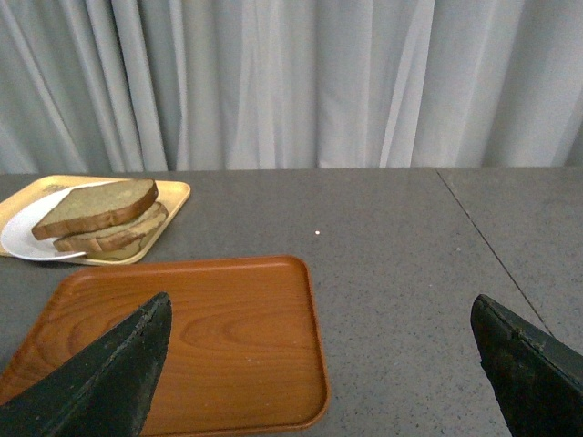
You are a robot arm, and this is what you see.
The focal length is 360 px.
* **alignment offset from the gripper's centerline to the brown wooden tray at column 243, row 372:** 5.4 centimeters to the left, 22.6 centimeters down.
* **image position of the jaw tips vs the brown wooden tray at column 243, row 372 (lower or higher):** Higher.
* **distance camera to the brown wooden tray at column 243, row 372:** 34.4 centimeters.
